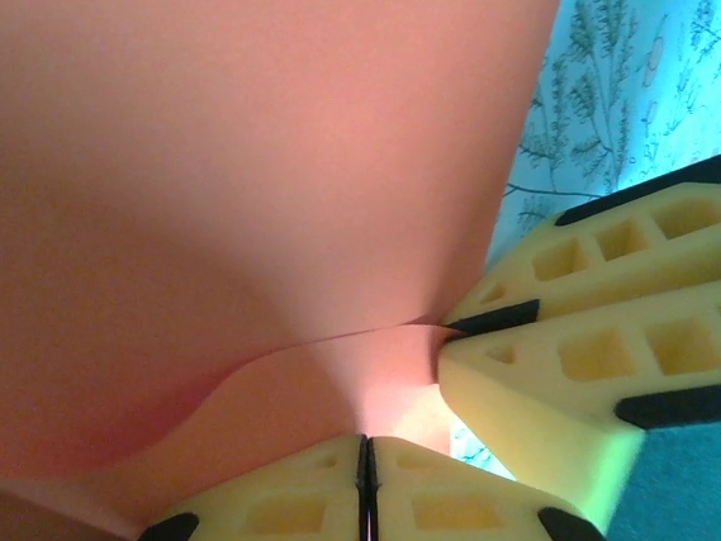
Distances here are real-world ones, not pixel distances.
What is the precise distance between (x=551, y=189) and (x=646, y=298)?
1.79 inches

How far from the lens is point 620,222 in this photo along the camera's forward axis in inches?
3.97

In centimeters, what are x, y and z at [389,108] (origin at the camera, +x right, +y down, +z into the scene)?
(0.4, -2.4, 7.2)

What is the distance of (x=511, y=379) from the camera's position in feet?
0.272

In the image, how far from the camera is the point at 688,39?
160 millimetres

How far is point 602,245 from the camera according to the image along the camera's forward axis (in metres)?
0.103

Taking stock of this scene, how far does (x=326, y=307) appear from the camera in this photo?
0.076 meters

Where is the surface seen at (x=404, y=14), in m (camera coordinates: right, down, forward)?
(0.006, -0.035, 0.068)

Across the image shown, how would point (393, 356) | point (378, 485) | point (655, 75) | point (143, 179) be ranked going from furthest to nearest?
point (655, 75), point (393, 356), point (378, 485), point (143, 179)

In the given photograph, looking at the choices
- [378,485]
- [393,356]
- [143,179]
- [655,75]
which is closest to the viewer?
[143,179]

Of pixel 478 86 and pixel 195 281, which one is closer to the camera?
pixel 195 281

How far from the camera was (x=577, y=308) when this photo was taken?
0.309 ft

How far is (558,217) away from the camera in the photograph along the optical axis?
4.49 inches

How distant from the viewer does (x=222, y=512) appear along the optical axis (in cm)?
6.4

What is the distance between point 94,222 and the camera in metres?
0.048

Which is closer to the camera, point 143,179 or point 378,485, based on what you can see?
point 143,179

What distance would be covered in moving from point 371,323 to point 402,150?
0.030 metres

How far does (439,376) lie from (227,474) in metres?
0.048

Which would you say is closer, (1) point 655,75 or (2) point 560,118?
(2) point 560,118

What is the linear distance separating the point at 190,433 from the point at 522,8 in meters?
0.089

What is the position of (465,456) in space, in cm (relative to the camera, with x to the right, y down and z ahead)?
(3.0, 5.3, 13.8)

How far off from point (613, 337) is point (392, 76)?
0.055 m

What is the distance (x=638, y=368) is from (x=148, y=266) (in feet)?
0.227
